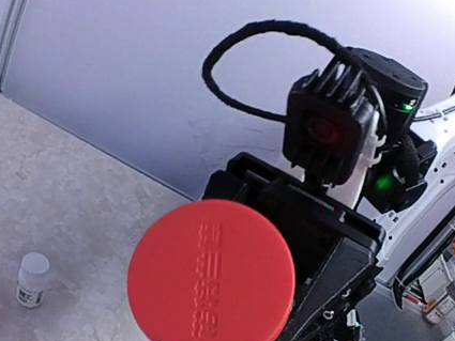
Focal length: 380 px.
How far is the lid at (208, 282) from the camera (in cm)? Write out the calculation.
Real span ≈ 4.8 cm
Edges: (127, 282), (293, 282)
Span in pixels = 293 - 127 = 166 px
Depth = focal length · real span / span in pixels = 380 · 4.8 / 166 = 11.0 cm
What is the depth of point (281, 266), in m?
0.104
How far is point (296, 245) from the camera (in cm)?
20.6
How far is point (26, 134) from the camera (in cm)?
60.7
